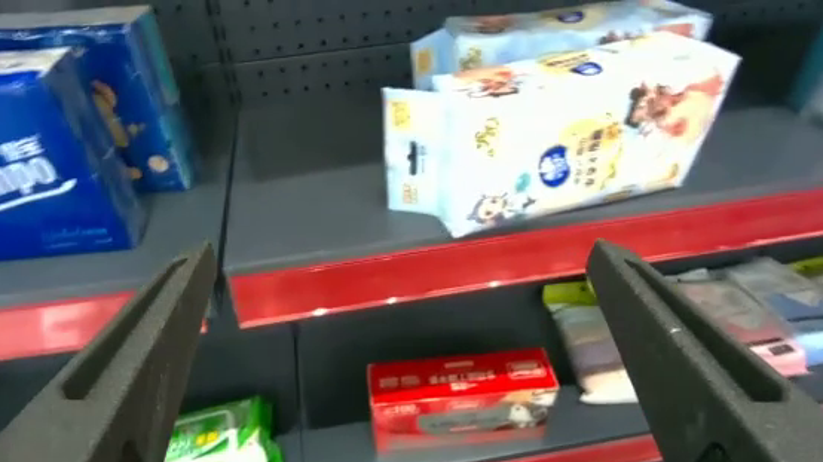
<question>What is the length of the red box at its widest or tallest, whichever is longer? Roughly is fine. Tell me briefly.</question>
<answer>The longest visible dimension of the red box is 229 millimeters.</answer>
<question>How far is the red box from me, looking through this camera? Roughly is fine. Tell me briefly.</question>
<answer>The range from the camera to the red box is 597 millimeters.</answer>
